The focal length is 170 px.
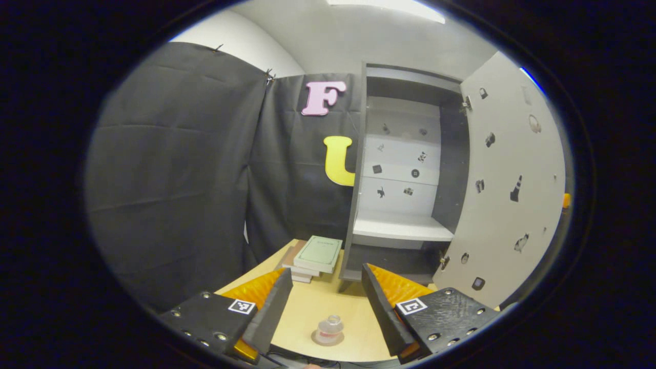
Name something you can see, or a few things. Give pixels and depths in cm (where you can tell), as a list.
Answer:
- small clear bottle (330, 328)
- wooden table (307, 307): 45.9 cm
- dark cabinet (399, 205): 71.3 cm

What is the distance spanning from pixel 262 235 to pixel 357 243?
0.662 meters

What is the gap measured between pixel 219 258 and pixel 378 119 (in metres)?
1.295

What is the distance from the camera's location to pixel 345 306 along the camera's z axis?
47.4cm

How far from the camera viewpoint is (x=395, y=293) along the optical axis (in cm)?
8.9

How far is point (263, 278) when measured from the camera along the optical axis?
115 millimetres

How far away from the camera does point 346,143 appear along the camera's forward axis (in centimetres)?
92.3

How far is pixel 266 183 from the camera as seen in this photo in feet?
3.302

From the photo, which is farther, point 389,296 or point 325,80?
point 325,80

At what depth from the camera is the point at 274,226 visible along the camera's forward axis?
1030 mm

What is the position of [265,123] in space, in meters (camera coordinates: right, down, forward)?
(-0.431, -0.497, 0.996)

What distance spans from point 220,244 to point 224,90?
3.566ft

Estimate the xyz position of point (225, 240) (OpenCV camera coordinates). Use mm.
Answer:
(-651, 385, 837)

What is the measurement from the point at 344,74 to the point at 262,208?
1258 millimetres

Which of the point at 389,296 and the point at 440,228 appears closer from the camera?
the point at 389,296

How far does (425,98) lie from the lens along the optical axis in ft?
1.778

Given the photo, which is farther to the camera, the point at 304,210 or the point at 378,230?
the point at 304,210

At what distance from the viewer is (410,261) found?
587 millimetres
